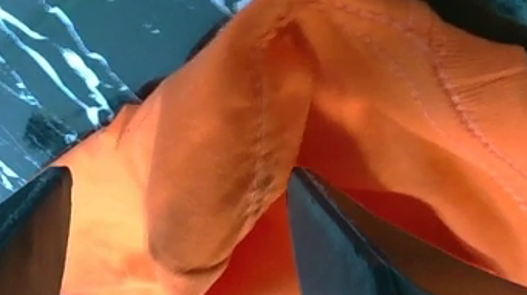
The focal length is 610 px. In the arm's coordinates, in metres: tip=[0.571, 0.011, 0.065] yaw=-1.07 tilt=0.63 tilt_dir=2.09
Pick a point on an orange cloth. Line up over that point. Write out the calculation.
Orange cloth: pixel (336, 77)
Going straight down, the gripper lands at: (178, 178)
Gap right in the picture ~ 0.019 m
Gap up in the picture ~ 0.012 m
Picture right, in the arm's axes = (cos(yaw), sin(yaw)) = (cos(-1.07), sin(-1.07)) = (0.480, -0.877)
Picture up, in the arm's axes = (-sin(yaw), cos(yaw)) = (0.877, 0.480)
Move = gap right * picture right + gap up * picture up = 0.019 * (0.480, -0.877) + 0.012 * (0.877, 0.480) = (0.020, -0.011) m
New position = tip + move = (0.571, 0.011) + (0.020, -0.011) = (0.591, 0.000) m
Length of the move = sqrt(0.020**2 + (-0.011)**2) = 0.023 m
Lined up before the move (within 0.02 m)? 0.023 >= 0.02, so no
